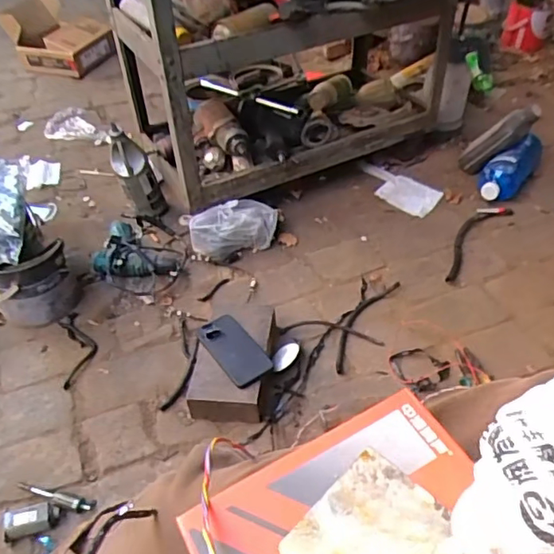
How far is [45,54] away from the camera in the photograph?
1.623 metres

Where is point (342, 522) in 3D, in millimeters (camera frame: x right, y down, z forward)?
(33, 124, 281)

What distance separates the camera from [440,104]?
1416 millimetres

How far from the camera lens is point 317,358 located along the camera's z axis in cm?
100.2

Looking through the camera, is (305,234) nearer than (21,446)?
No

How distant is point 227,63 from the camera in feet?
3.277

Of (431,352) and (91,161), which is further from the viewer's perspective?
(91,161)

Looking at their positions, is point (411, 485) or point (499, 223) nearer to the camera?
point (411, 485)

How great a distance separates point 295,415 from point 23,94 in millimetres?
1278

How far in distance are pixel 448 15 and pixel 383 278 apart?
2.151 ft

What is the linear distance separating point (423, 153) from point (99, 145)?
2.752 feet

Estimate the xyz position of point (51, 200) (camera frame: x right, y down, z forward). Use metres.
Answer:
(-0.529, -0.180, 1.301)

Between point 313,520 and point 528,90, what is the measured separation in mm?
1784

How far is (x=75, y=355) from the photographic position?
3.292ft

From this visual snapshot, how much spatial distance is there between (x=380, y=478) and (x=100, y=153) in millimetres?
1304

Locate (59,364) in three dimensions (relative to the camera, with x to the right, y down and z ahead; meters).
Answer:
(-0.389, 0.157, 0.992)

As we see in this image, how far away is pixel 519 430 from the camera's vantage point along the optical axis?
232mm

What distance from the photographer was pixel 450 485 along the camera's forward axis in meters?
0.290

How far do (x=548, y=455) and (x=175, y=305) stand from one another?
0.934m

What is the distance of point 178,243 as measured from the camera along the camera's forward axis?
121.6 cm

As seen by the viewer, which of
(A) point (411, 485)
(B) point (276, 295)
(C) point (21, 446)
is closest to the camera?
(A) point (411, 485)

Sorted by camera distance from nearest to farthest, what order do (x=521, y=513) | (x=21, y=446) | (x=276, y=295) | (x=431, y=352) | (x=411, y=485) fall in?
(x=521, y=513) < (x=411, y=485) < (x=21, y=446) < (x=431, y=352) < (x=276, y=295)

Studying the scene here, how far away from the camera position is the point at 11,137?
148.7cm
